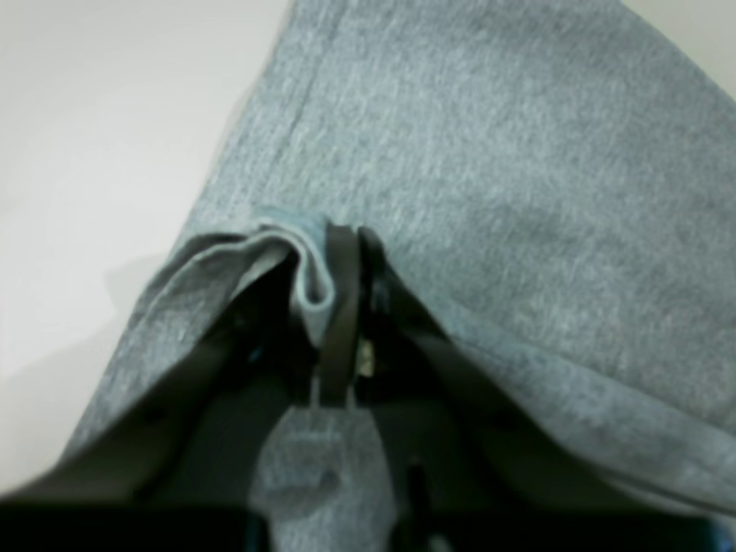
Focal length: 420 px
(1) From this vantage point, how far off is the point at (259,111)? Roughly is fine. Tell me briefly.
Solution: It's roughly 160 millimetres from the lens.
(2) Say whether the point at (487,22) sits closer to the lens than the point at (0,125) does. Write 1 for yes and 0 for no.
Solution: 0
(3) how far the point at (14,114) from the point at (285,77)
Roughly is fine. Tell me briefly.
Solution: The distance is about 96 millimetres.
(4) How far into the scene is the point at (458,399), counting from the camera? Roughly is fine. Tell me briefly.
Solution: Approximately 67 millimetres.
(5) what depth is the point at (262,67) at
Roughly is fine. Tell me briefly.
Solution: Its depth is about 168 millimetres.
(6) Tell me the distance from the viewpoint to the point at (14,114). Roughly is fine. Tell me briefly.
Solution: Around 133 millimetres.
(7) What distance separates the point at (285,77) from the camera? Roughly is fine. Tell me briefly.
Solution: 164 millimetres from the camera.
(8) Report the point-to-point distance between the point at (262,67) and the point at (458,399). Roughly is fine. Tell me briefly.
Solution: 156 millimetres
